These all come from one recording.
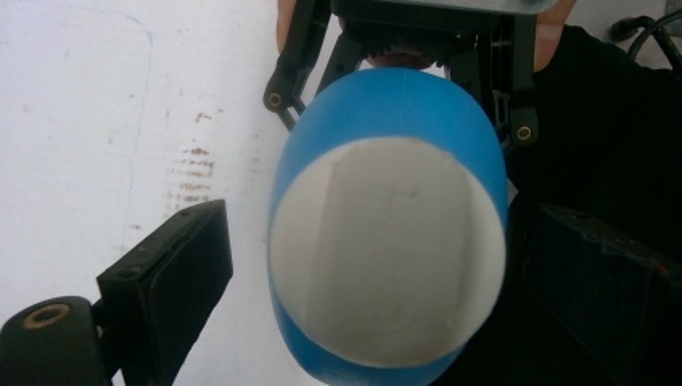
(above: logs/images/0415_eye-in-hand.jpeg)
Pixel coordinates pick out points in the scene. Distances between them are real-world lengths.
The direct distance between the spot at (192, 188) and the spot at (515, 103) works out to 296 millimeters.
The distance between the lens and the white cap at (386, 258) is 52 millimeters.
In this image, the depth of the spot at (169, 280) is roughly 81 millimeters.
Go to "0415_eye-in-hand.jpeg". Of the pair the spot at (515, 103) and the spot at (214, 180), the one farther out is the spot at (214, 180).
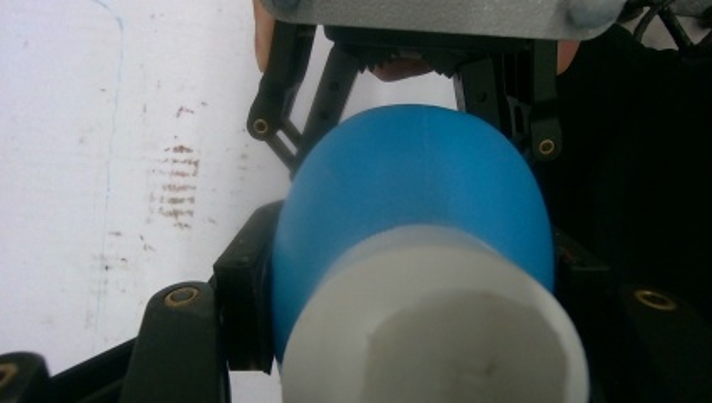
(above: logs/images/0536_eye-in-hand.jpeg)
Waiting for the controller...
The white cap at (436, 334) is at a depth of 48 millimeters.
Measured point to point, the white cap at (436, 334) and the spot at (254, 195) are 289 millimeters apart.
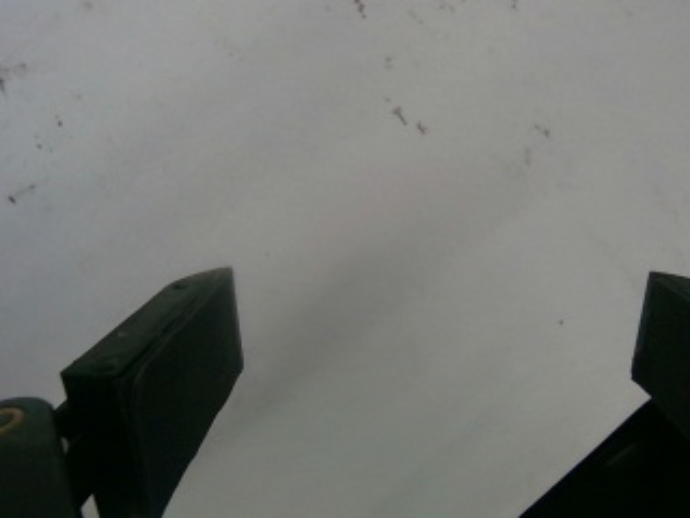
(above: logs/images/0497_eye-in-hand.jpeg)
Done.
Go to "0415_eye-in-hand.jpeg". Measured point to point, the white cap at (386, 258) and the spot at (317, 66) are 305 millimeters apart.
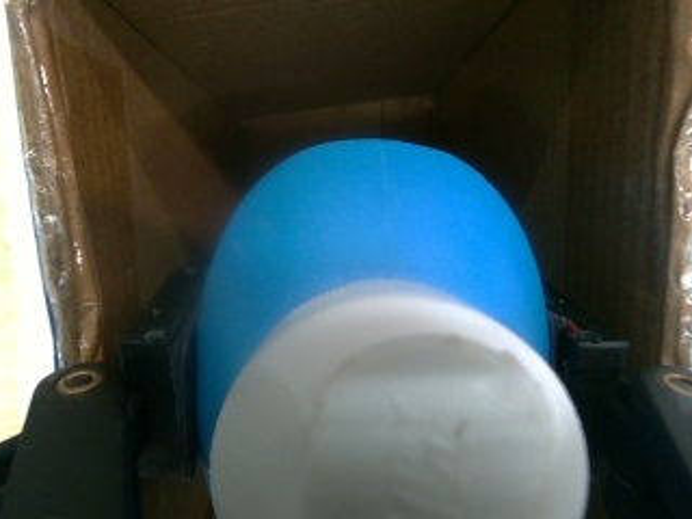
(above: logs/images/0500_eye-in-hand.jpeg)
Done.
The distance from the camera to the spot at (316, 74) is 164 millimeters.
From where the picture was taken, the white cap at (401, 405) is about 56 millimeters away.
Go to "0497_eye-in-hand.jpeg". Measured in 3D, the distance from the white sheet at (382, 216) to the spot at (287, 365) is 69 millimeters.
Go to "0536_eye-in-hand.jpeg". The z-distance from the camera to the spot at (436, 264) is 50 millimeters.
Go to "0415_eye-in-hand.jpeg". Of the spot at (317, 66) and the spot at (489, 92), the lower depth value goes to the spot at (489, 92).
